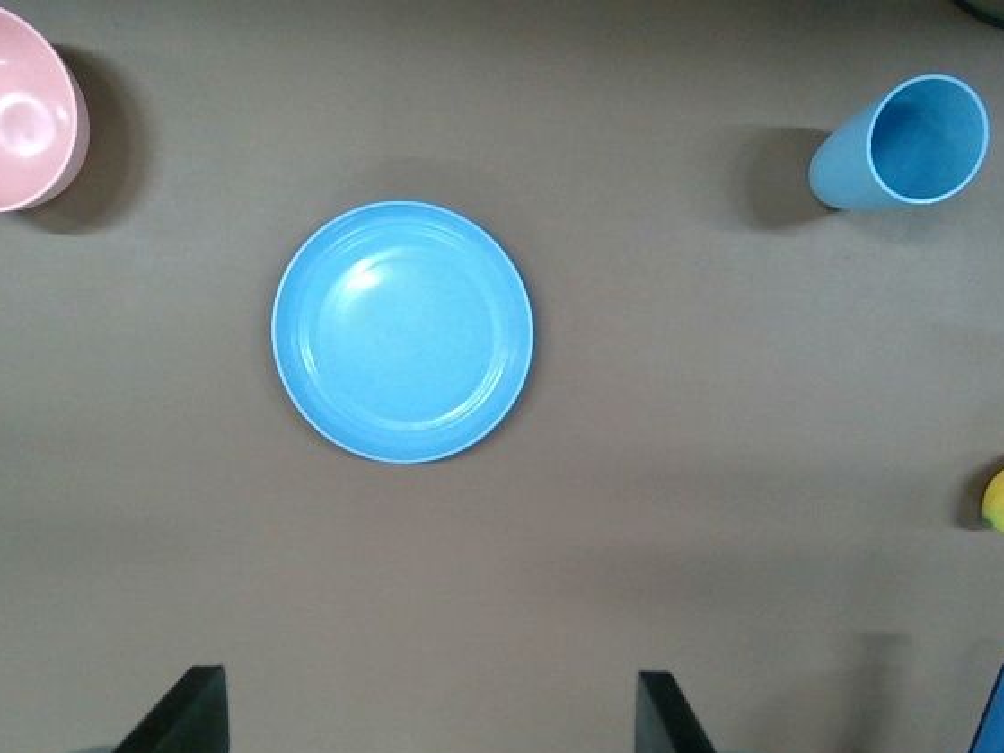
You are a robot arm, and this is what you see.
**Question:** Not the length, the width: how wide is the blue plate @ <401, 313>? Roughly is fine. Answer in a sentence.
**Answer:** Side to side, the width of the blue plate @ <401, 313> is about 20 cm.

